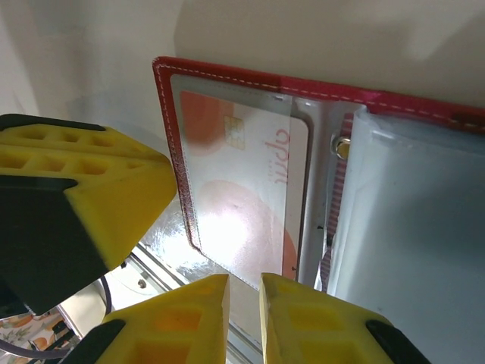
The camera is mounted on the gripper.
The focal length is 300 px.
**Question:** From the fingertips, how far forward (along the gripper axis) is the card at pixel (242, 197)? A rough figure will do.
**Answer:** 3 cm.

